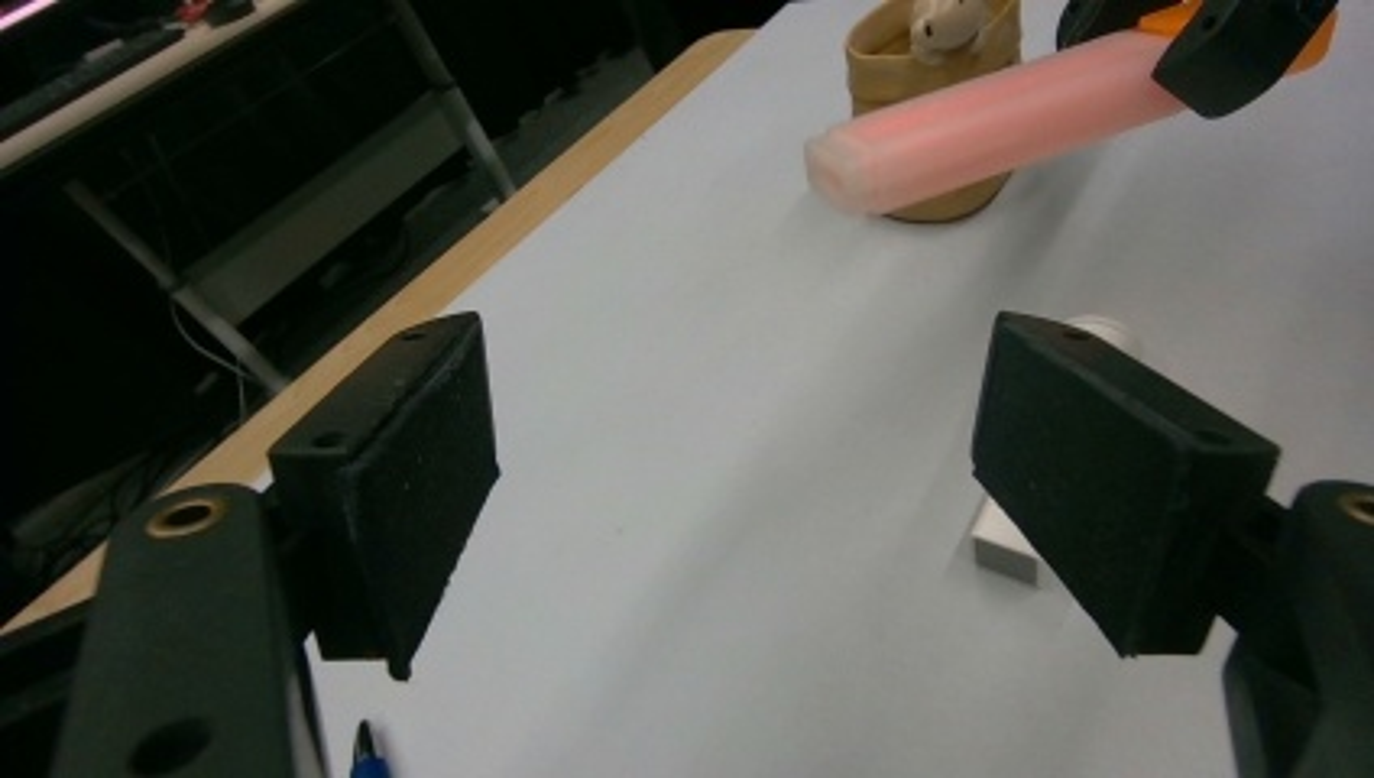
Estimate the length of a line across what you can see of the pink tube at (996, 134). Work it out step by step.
Real size: about 2.0 cm
Endpoints: (978, 80), (1008, 169)
Size in pixels = sqrt((1008 - 978)^2 + (169 - 80)^2) = 94 px
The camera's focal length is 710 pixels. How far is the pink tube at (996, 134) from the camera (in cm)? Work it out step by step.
Distance = focal length * real size / size in pixels = 710 * 2.0 / 94 = 15.1 cm
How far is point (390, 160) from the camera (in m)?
1.72
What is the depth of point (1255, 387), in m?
0.22
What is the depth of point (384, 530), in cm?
7.6
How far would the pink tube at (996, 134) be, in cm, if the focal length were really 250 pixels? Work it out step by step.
Distance = focal length * real size / size in pixels = 250 * 2.0 / 94 = 5.3 cm
